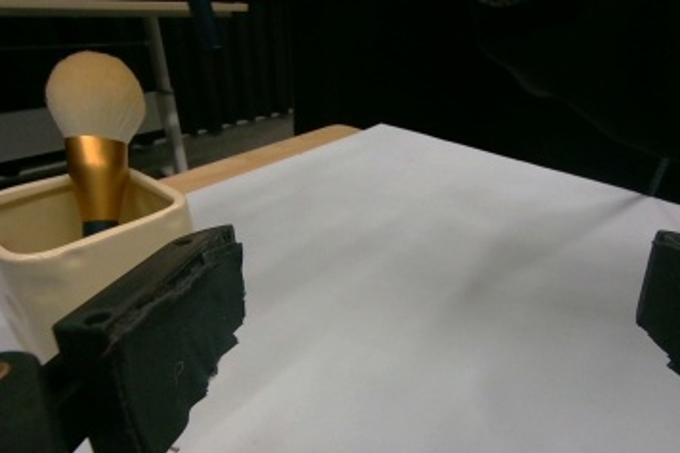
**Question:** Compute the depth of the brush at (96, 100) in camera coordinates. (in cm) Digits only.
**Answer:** 22.1

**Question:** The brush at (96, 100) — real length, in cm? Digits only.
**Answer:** 8.2

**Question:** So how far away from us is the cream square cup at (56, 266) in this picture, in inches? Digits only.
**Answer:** 6.9

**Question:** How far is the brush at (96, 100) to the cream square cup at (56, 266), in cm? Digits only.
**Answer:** 9.9

